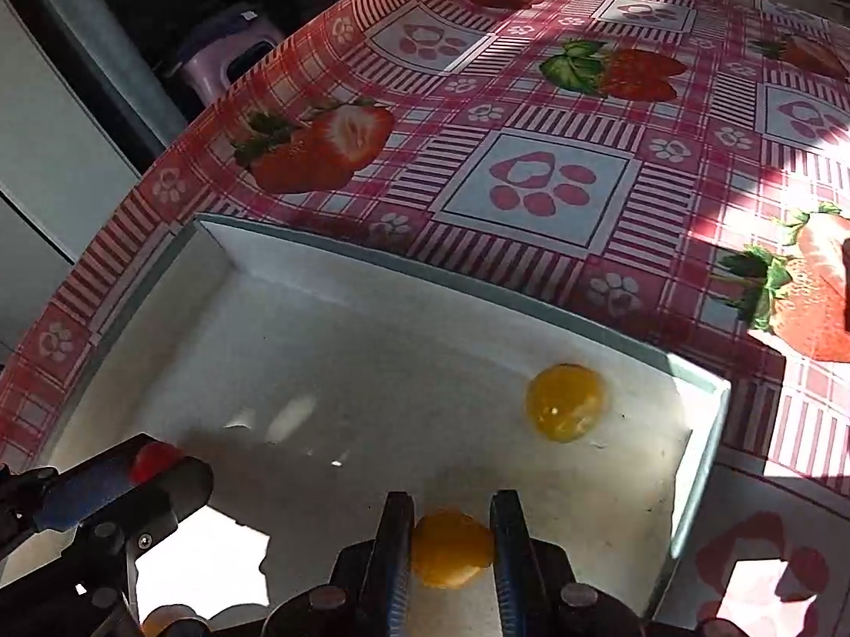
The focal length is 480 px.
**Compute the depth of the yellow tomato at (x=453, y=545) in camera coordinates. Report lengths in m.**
0.111 meters, roughly.

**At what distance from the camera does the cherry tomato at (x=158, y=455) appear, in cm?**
About 14.1 centimeters.

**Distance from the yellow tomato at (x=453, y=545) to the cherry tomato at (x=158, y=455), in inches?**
Around 4.2 inches, point to point.

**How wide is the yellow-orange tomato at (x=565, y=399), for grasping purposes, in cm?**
About 2.2 centimeters, judging by the image.

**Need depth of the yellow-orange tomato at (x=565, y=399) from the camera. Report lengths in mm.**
About 126 millimeters.

